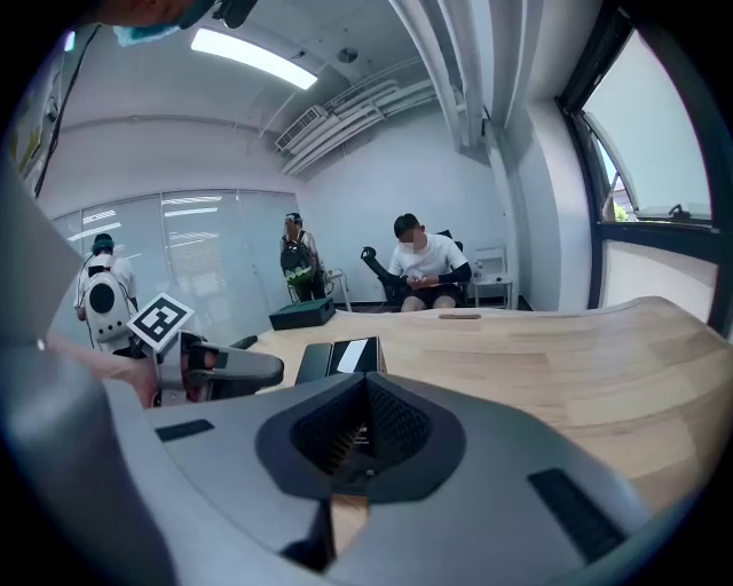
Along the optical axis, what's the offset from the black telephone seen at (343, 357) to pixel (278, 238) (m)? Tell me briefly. About 2.40 m further away.
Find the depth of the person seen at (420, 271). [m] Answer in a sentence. The camera is 1.28 m from the person seen at (420, 271).
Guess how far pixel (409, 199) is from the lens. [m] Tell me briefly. 2.11 m, roughly.
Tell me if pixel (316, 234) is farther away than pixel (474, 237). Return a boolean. true
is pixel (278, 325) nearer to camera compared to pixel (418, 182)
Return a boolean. true
